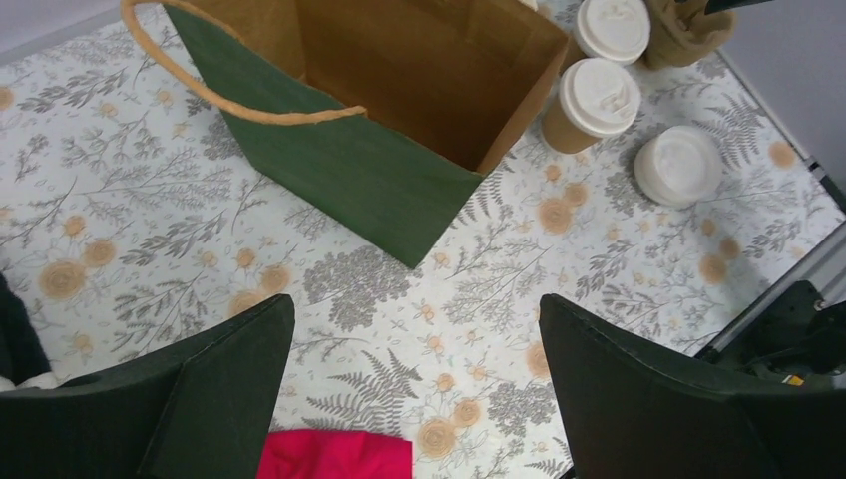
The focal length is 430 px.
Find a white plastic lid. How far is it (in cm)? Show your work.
Position in the image: (598, 89)
Endpoints: (569, 67), (628, 126)
Apparent span = √((628 - 569)² + (126 - 67)²) = 83 px
Real span ≈ 8.7 cm
Depth = focal length · real span / apparent span = 430 · 8.7 / 83 = 45.1 cm
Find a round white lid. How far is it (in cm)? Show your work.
Position in the image: (688, 167)
Endpoints: (681, 126), (692, 200)
Apparent span = √((692 - 681)² + (200 - 126)²) = 75 px
Real span ≈ 9.5 cm
Depth = focal length · real span / apparent span = 430 · 9.5 / 75 = 54.5 cm
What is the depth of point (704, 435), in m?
0.063
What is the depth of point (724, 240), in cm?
55.6
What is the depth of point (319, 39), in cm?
38.8
